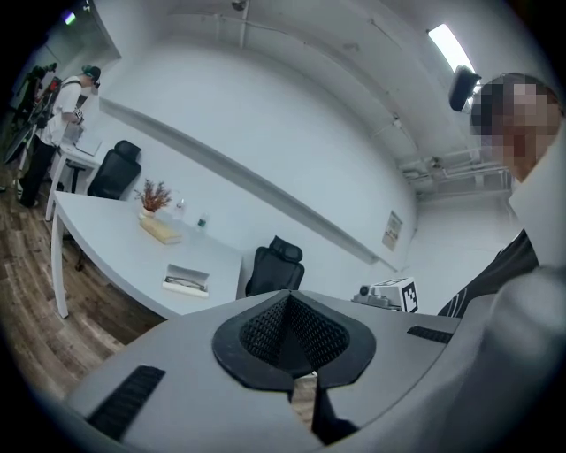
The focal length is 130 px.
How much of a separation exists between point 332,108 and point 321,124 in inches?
14.99

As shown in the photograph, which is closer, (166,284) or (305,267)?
(166,284)

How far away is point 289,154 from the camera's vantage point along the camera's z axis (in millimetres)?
1226

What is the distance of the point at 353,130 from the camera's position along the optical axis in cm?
145.2

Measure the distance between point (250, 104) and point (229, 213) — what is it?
3.806ft

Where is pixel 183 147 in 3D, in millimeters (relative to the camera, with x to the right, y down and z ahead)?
(-1031, -796, 1046)

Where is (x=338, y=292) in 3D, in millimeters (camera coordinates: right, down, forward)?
(717, 906, 1639)

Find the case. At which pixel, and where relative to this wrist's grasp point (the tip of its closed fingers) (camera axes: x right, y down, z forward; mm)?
(186, 280), offset (-364, 145, 286)

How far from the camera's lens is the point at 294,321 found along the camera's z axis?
9.3cm

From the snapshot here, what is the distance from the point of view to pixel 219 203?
1194 mm

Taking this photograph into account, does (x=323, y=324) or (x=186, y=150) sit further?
(x=186, y=150)

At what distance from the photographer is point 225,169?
119.6 centimetres

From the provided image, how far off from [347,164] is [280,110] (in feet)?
3.18

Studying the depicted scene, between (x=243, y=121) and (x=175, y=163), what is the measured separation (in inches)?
31.07

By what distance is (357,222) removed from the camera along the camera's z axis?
150.2 centimetres

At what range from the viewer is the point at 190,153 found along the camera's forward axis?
1076 millimetres

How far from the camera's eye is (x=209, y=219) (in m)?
1.17
